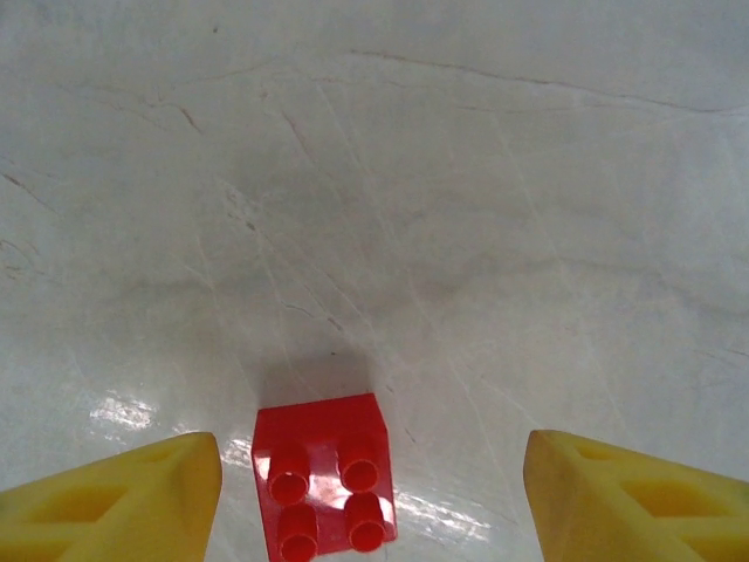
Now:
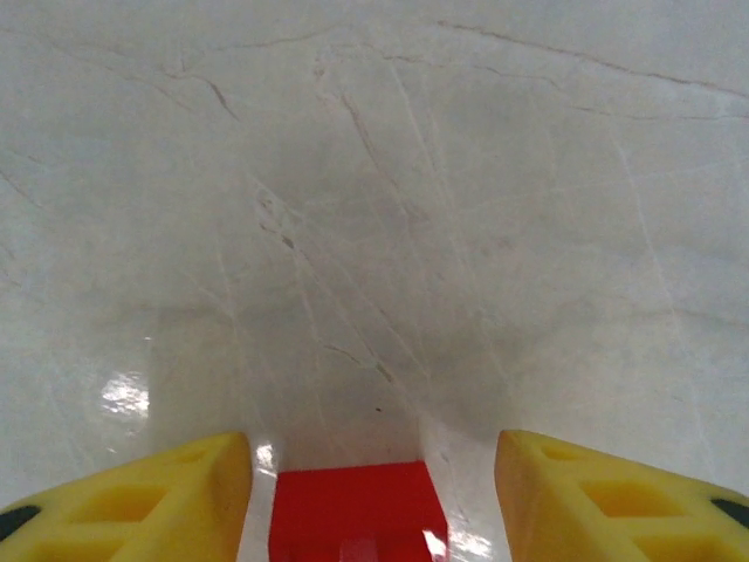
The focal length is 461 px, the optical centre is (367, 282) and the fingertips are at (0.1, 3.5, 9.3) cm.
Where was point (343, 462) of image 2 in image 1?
[309, 398]
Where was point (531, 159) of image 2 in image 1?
[433, 149]
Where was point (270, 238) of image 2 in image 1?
[237, 223]
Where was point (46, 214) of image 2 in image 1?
[61, 218]
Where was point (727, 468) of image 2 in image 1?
[616, 384]
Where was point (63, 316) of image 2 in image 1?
[80, 296]
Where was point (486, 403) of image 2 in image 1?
[418, 342]
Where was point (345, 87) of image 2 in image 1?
[284, 104]
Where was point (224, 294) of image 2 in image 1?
[204, 270]
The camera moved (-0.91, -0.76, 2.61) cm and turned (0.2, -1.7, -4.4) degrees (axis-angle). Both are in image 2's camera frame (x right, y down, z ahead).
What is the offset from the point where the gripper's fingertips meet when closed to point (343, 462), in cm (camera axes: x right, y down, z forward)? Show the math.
In image 1: (309, 398)
Lens distortion: small
Corrected for the turn = (309, 398) rotated by (-0.2, 1.7, 4.4) degrees = (314, 395)
Shift in y = 395 - 462 = -67 px
Pixels from centre = 395 - 282 = 113 px
Depth = (focal length · move down - pixels from centre · move ahead) / shift = (461 · (-0.76) - 113 · 2.61) / (-67) = (-350.36 - 294.93) / (-67) = -645.29 / (-67) = 9.6 cm
Right of the camera = (x - centre x) · depth / focal length = (343 - 367) · 9.6 / 461 = -0.5 cm
Down from the camera = (y - centre y) · depth / focal length = (462 - 282) · 9.6 / 461 = 3.7 cm
Offset = (right, down, depth) - fingertips = (-0.5, 3.7, 9.6) - (0.1, 3.5, 9.3) = (-0.6, 0.2, 0.3) cm
Would the fingertips close on that exact spot? yes
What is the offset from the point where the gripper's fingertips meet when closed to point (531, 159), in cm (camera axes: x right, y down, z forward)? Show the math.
In image 1: (433, 149)
Lens distortion: small
Corrected for the turn = (433, 149) rotated by (-0.2, 1.7, 4.4) degrees = (457, 156)
Shift in x = 457 - 531 = -74 px
Pixels from centre = 457 - 367 = 90 px
Depth = (focal length · move right - pixels from centre · move ahead) / shift = (461 · (-0.91) - 90 · 2.61) / (-74) = (-419.51 - 234.9) / (-74) = -654.41 / (-74) = 8.8 cm
Right of the camera = (x - centre x) · depth / focal length = (531 - 367) · 8.8 / 461 = 3.1 cm
Down from the camera = (y - centre y) · depth / focal length = (159 - 282) · 8.8 / 461 = -2.3 cm
Offset = (right, down, depth) - fingertips = (3.1, -2.3, 8.8) - (0.1, 3.5, 9.3) = (3.0, -5.8, -0.5) cm
Would the fingertips close on that exact spot? no
